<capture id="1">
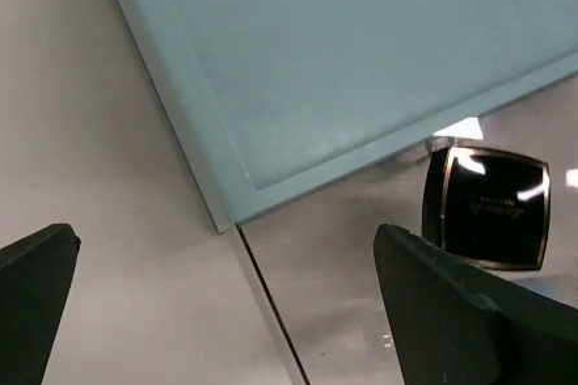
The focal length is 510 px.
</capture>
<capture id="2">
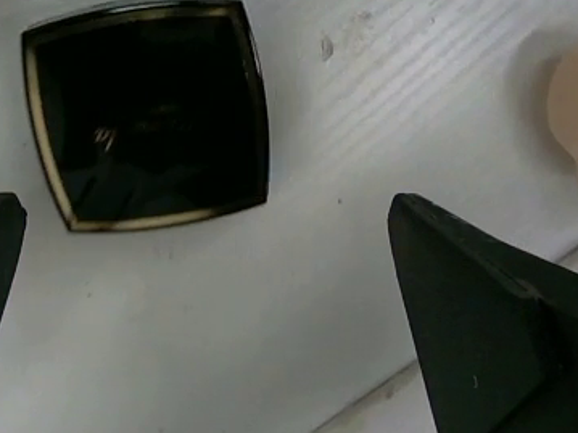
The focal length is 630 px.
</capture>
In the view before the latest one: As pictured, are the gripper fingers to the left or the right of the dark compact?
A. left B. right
A
